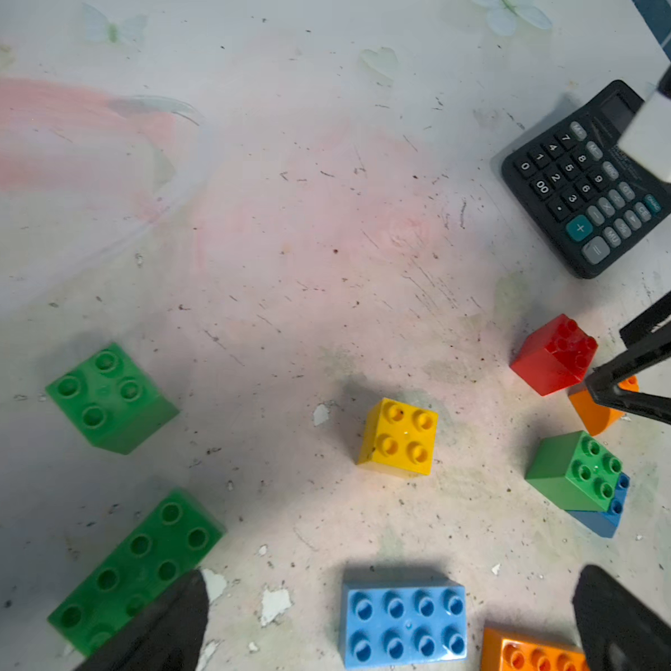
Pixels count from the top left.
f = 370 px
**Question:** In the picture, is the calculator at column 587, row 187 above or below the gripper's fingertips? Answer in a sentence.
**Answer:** In the picture, the calculator at column 587, row 187 is above the gripper's fingertips.

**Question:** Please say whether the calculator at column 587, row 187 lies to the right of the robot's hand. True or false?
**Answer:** True

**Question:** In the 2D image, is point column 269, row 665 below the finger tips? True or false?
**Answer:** True.

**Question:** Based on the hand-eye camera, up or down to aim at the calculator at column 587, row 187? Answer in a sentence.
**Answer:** To face the calculator at column 587, row 187 head-on, the arm should shift in its camera frame up.

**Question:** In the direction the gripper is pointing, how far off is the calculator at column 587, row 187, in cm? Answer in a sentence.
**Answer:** The approach depth from the fingertips to the calculator at column 587, row 187 is about 27.7 cm.

